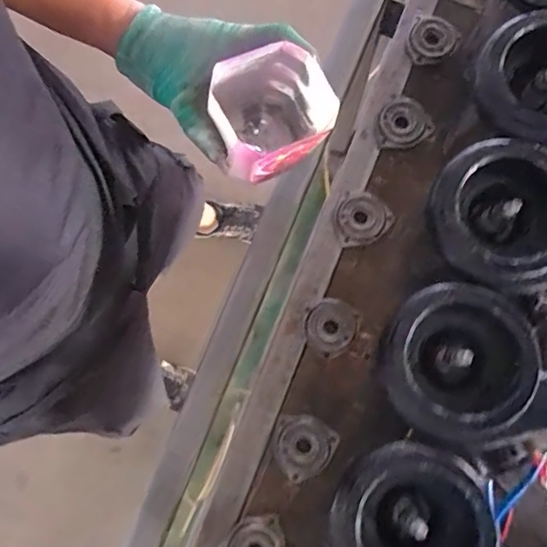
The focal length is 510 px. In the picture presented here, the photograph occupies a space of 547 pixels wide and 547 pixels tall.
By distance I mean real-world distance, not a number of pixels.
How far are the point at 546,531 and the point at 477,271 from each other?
31.1 cm

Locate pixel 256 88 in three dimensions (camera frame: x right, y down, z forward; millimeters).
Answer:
(-14, -157, 438)

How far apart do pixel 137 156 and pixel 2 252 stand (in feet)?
1.138

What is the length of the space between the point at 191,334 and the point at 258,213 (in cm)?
37.3

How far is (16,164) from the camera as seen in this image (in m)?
0.303

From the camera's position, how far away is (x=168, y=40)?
395mm

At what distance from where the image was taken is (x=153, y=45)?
0.394 meters

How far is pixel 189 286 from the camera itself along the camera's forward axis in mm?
1343

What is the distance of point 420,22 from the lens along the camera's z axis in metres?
0.640

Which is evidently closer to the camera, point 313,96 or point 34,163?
point 34,163

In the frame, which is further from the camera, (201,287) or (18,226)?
(201,287)

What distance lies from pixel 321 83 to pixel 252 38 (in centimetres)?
6.3

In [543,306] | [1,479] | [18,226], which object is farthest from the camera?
[1,479]

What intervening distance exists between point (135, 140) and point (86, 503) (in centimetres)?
104.7

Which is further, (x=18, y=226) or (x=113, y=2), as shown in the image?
(x=113, y=2)

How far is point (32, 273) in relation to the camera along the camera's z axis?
1.108ft

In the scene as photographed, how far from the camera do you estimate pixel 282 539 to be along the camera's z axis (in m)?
0.531

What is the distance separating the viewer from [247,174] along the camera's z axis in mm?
417

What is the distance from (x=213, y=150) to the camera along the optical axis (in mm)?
397

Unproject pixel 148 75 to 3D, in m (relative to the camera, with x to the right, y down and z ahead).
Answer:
(-0.097, -0.154, 0.398)

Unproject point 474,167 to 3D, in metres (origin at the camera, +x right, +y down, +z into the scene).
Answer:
(0.161, -0.085, 0.410)

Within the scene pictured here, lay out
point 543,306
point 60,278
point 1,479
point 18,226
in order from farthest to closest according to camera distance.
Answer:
point 1,479, point 543,306, point 60,278, point 18,226

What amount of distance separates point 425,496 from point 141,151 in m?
0.492
